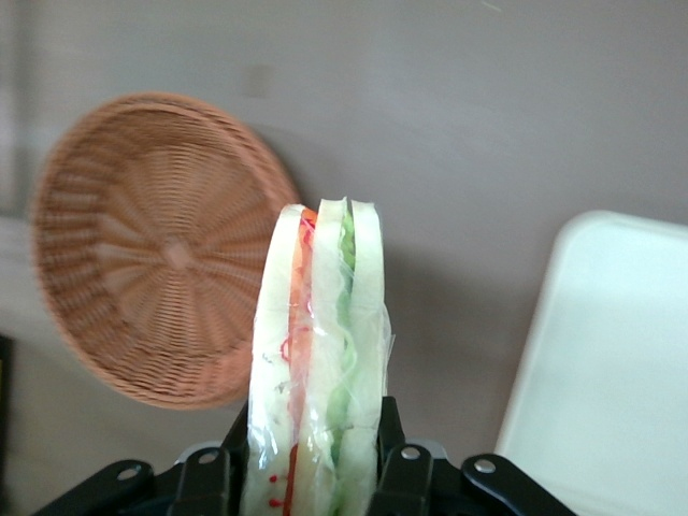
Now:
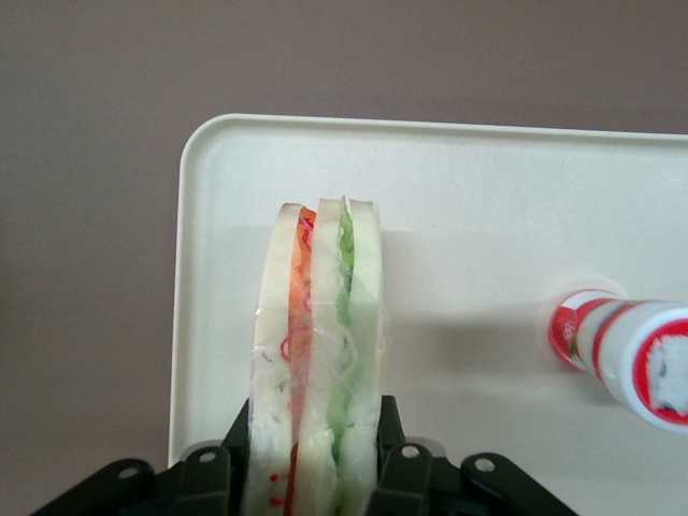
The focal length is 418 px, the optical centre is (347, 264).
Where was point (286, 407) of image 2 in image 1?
moved
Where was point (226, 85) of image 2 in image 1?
[599, 183]
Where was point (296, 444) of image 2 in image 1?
moved
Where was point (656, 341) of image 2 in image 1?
out of view
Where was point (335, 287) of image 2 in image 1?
moved
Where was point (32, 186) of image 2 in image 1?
[426, 231]
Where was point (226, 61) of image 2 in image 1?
[604, 164]
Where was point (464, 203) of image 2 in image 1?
out of view
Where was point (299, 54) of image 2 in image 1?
[669, 168]
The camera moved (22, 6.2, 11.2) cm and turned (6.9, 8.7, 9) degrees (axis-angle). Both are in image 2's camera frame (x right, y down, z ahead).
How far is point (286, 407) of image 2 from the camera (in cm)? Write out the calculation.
In image 1: it moved, so can't triangulate
Depth by eye ≈ 12.5 cm
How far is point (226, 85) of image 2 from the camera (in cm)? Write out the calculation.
In image 1: (599, 183)
Lens distortion: small
Corrected for the turn = (599, 183) rotated by (-6.9, -8.7, -9) degrees = (505, 208)
Parallax in x = 505 - 226 = 279 px
Pixels from centre = 505 - 347 = 158 px
Depth = (focal length · move right - pixels from centre · move ahead) / parallax = (418 · 22 - 158 · 11.2) / 279 = (9196 - 1769.6) / 279 = 7426.4 / 279 = 26.6 cm
